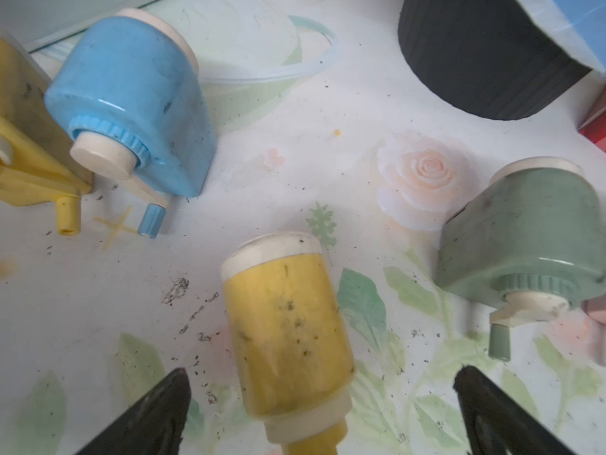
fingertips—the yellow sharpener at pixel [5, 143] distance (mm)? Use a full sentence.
Right now, the yellow sharpener at pixel [5, 143] is 184 mm from the gripper tips.
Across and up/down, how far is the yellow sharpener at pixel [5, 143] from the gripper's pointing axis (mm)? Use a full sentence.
To center the yellow sharpener at pixel [5, 143] on the tool axis, the gripper moves 156 mm left and 63 mm up.
